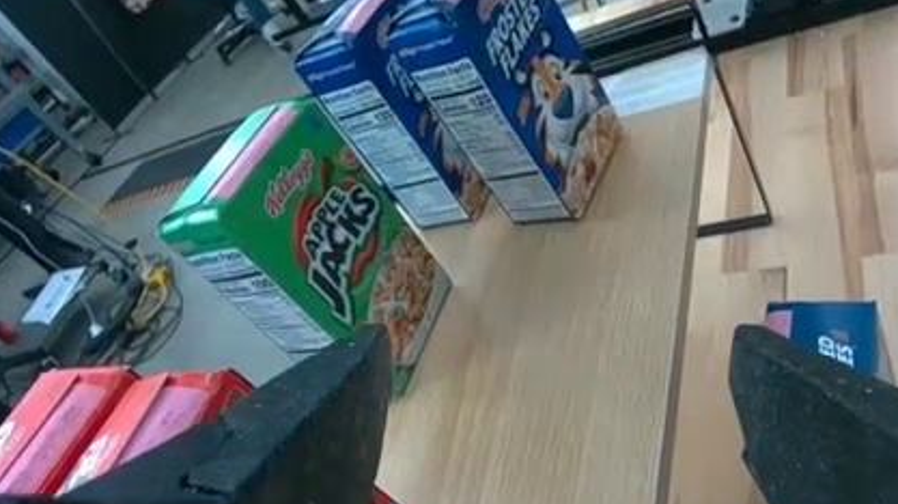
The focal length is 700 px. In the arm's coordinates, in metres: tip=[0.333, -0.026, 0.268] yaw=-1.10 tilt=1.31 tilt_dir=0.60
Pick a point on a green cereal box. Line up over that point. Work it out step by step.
Green cereal box: pixel (285, 225)
Spot straight below the gripper: below the image
Error right in the image ≈ -0.121 m
Error up in the image ≈ 0.146 m
Image right, in the arm's axes = (cos(yaw), sin(yaw)) = (cos(-1.10), sin(-1.10)) = (0.454, -0.891)
Image up, in the arm's axes = (-sin(yaw), cos(yaw)) = (0.891, 0.454)
Move = error right * image right + error up * image up = -0.121 * (0.454, -0.891) + 0.146 * (0.891, 0.454) = (0.075, 0.174) m
Goal = tip + move = (0.333, -0.026) + (0.075, 0.174) = (0.408, 0.148) m
Distance to move = sqrt(0.075^2 + 0.174^2) = 0.189 m
Lined up already (within 0.02 m)? 0.189 >= 0.02, so no
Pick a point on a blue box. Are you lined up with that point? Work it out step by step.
Blue box: pixel (489, 54)
Spot straight below the gripper: below the image
Error right in the image ≈ -0.031 m
Error up in the image ≈ 0.214 m
Image right, in the arm's axes = (cos(yaw), sin(yaw)) = (cos(-1.10), sin(-1.10)) = (0.454, -0.891)
Image up, in the arm's axes = (-sin(yaw), cos(yaw)) = (0.891, 0.454)
Move = error right * image right + error up * image up = -0.031 * (0.454, -0.891) + 0.214 * (0.891, 0.454) = (0.177, 0.125) m
Goal = tip + move = (0.333, -0.026) + (0.177, 0.125) = (0.510, 0.099) m
Distance to move = sqrt(0.177^2 + 0.125^2) = 0.217 m
Lined up (within 0.02 m)? 0.217 >= 0.02, so no
